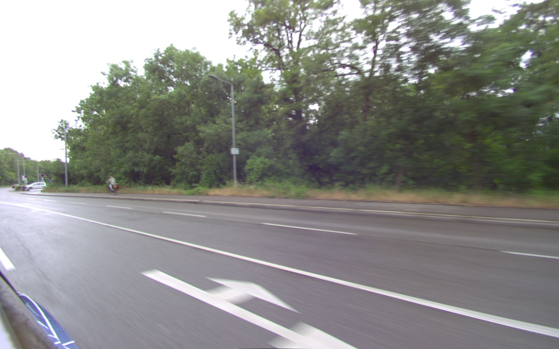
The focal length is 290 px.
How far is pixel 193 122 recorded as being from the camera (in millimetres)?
26548

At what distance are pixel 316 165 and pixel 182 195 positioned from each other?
11.0 meters

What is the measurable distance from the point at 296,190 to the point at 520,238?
38.0ft

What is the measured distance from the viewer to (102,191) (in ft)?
106

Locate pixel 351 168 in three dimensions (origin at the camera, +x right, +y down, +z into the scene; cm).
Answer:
(430, -26, 1637)

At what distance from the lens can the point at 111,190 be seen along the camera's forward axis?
28151 mm

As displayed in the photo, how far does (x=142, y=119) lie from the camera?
27544mm

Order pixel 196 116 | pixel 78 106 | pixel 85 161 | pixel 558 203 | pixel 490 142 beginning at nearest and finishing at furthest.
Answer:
pixel 558 203
pixel 490 142
pixel 196 116
pixel 85 161
pixel 78 106

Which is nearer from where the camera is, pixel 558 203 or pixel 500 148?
pixel 558 203

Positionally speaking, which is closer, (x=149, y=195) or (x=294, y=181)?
(x=294, y=181)

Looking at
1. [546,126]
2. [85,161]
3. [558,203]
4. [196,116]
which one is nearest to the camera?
[558,203]

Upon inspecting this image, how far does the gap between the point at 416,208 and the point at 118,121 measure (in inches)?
1238

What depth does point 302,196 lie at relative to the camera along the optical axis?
15.7 meters

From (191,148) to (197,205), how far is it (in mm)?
10045

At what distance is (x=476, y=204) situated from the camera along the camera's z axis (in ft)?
35.3

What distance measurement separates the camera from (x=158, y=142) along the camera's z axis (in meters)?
27.6

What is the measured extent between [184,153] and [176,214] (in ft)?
61.9

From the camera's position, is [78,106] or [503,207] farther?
[78,106]

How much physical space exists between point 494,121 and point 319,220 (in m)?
8.10

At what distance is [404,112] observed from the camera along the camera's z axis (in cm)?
1429

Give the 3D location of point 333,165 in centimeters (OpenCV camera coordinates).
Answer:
(371, -53, 1838)

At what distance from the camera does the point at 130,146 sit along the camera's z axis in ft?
99.4

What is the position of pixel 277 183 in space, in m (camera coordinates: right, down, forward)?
(0.19, 0.71, 20.37)
